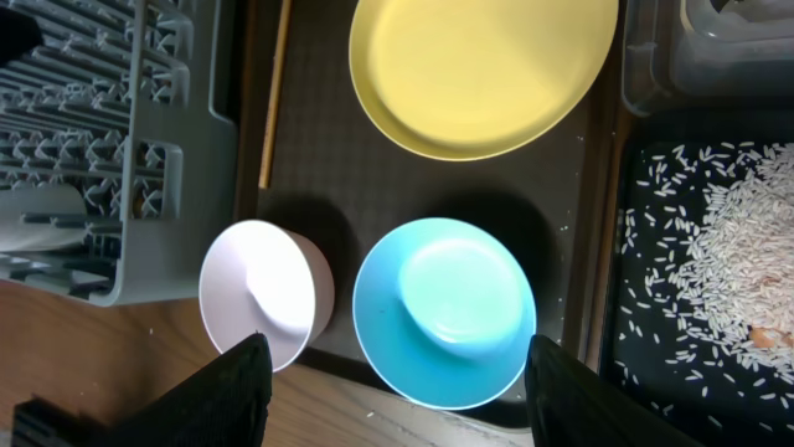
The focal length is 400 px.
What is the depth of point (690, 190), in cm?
23.9
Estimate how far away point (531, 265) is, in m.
0.274
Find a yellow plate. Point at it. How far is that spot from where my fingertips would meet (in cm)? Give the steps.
Where the fingertips would meet: at (392, 369), depth ≈ 9.5 cm
Yellow plate: at (475, 68), depth ≈ 28.9 cm
Ahead = object depth − fingertip depth = 28.9 − 9.5 = 19.4 cm
Right of the fingertips ≈ 6.0 cm
Down from the fingertips ≈ -14.5 cm
Straight-line distance = √(ahead² + right² + down²) = √(19.4² + 6.0² + (-14.5)²) = 25.0 cm
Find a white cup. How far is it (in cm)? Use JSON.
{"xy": [266, 284], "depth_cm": 36.4}
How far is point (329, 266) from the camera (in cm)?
34.1
